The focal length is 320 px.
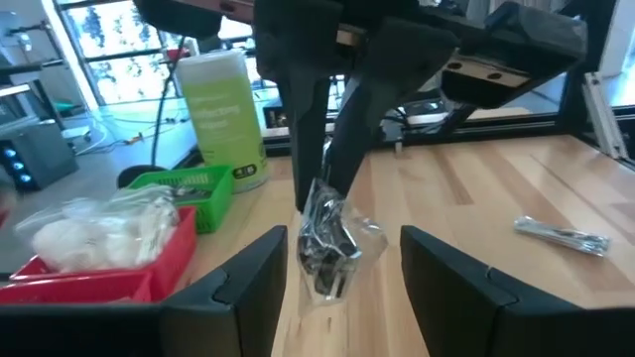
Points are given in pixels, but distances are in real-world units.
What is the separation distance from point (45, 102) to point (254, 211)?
421.5 cm

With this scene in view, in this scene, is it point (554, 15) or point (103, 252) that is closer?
point (554, 15)

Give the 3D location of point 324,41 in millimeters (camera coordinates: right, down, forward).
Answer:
(2, -49, 113)

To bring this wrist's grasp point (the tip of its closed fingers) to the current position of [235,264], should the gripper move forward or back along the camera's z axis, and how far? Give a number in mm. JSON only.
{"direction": "back", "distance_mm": 35}

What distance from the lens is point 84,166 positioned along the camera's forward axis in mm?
3367

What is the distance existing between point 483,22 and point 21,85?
14.474ft

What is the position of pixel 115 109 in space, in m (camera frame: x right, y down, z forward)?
(-2.905, -1.027, 4.536)

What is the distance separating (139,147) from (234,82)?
149.31 inches

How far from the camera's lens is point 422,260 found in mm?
87

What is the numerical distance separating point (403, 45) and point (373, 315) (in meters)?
0.25

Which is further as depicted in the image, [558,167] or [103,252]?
[558,167]

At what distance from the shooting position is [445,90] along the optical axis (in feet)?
0.55

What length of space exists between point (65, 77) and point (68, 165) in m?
1.61

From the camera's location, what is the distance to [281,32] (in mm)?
118

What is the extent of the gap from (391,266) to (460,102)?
21.7 cm

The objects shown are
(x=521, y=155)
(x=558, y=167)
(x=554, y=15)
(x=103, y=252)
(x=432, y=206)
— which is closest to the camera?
(x=554, y=15)

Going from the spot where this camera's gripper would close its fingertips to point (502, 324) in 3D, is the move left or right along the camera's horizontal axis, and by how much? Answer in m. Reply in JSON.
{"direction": "right", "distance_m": 0.022}

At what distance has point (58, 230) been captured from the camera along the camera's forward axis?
0.34 meters

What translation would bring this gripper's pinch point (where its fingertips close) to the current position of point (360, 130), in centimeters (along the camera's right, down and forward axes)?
(0.5, -3.8, 1.1)

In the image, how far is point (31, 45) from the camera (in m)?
3.54

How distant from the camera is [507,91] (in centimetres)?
15.9

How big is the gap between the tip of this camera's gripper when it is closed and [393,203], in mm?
354

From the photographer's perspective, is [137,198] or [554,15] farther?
[137,198]

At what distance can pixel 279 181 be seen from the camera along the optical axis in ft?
1.82

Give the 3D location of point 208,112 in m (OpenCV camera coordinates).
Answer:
(-0.164, -0.102, 0.474)

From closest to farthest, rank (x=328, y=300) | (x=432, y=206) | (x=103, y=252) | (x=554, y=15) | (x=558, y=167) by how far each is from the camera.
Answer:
(x=328, y=300)
(x=554, y=15)
(x=103, y=252)
(x=432, y=206)
(x=558, y=167)

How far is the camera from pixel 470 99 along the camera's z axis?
0.556ft
